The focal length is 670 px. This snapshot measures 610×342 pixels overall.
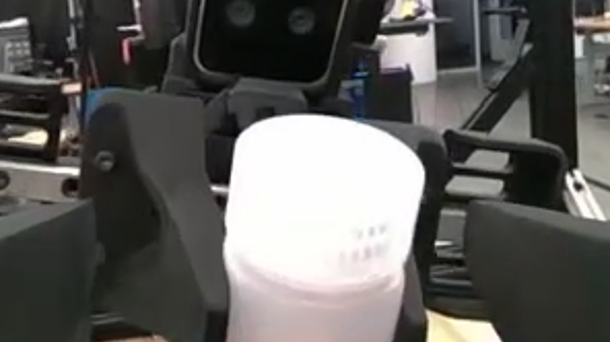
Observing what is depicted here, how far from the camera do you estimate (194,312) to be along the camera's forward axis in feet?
0.397

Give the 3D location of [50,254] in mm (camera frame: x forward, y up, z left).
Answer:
(83, -11, 33)

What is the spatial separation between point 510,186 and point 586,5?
544.8 cm

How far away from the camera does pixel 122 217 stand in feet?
0.499

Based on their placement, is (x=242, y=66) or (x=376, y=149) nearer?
(x=376, y=149)

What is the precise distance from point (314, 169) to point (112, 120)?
0.074m

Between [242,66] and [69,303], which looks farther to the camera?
[242,66]

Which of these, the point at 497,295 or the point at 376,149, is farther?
the point at 376,149

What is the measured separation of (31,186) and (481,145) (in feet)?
0.441

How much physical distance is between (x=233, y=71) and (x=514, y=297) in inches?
5.53

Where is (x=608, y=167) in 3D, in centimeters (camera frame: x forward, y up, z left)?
(377.7, 2.7, -161.1)

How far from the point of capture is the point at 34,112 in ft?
0.596

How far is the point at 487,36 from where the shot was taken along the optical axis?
4865 mm

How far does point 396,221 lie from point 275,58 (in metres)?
0.111

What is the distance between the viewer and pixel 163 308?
13.2 centimetres

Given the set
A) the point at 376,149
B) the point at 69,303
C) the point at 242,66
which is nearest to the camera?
the point at 69,303

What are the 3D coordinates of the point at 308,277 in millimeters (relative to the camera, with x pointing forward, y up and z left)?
(110, -17, 0)

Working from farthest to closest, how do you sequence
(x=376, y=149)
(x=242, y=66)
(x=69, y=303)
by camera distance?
1. (x=242, y=66)
2. (x=376, y=149)
3. (x=69, y=303)

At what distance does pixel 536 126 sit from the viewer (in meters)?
0.706

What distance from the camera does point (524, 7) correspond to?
2.221 feet

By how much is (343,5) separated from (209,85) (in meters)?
0.049

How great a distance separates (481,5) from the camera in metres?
4.861

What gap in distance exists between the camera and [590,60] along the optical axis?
5.246 meters
